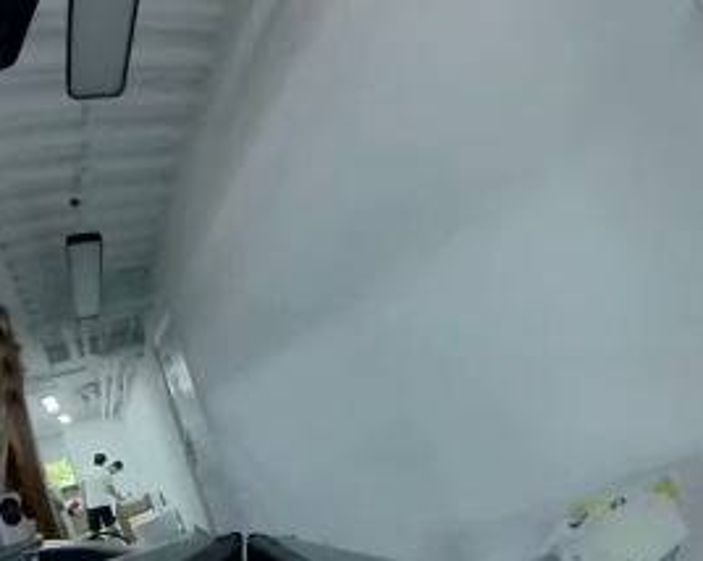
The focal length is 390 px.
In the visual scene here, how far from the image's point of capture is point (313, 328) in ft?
4.60

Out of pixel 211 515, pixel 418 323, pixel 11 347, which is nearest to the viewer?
pixel 418 323

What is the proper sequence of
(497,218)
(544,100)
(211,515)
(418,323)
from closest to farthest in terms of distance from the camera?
1. (544,100)
2. (497,218)
3. (418,323)
4. (211,515)

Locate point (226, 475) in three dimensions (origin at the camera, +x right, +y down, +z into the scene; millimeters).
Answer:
(-878, 1435, 2568)

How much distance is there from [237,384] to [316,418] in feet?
2.53

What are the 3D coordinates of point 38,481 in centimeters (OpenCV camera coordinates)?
(-194.3, 123.7, 177.0)

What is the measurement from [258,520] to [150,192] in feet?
7.35

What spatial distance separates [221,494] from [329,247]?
100.20 inches

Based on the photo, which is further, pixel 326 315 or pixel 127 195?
pixel 127 195

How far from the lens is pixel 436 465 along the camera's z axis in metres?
1.02

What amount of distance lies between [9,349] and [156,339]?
161.2cm

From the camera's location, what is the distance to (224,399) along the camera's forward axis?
2303 mm

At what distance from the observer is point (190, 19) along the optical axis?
4.690ft

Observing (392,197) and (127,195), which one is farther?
(127,195)

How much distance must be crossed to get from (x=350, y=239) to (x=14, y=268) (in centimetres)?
253.0

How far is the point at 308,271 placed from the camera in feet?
4.51

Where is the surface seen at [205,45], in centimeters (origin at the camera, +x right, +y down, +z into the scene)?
(-58.5, -106.2, 158.8)

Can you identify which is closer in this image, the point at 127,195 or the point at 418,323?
the point at 418,323

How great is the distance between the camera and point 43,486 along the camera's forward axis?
1.79m

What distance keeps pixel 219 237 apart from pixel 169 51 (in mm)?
897

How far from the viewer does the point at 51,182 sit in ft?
5.77

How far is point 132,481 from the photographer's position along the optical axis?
13.251 feet

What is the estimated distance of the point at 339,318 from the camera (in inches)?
50.35
